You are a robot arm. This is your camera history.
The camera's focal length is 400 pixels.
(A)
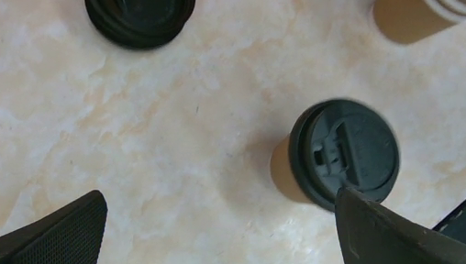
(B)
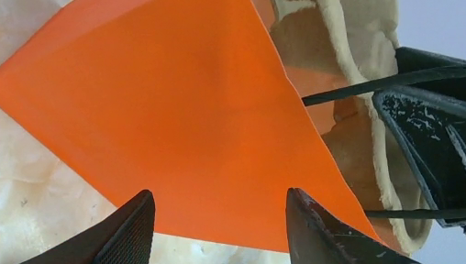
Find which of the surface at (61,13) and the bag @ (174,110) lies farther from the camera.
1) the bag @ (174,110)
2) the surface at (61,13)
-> 2
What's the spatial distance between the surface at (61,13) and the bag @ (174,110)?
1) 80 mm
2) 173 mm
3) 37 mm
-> 2
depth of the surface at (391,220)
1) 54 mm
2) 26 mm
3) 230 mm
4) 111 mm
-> 3
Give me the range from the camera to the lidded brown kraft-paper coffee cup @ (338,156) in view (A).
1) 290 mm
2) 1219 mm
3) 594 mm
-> 1
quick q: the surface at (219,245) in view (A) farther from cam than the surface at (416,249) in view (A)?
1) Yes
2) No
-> 1
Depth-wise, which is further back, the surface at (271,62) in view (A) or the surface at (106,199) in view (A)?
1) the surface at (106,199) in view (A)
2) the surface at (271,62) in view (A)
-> 2
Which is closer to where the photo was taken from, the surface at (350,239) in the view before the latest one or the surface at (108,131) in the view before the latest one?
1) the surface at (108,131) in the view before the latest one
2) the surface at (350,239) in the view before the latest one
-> 2
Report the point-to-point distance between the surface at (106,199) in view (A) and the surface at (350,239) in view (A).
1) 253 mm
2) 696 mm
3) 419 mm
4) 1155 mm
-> 1
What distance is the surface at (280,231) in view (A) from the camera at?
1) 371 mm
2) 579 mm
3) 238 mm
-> 1
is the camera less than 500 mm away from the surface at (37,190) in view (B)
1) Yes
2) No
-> 1
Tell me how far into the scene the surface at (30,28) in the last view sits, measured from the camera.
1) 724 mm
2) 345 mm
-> 2
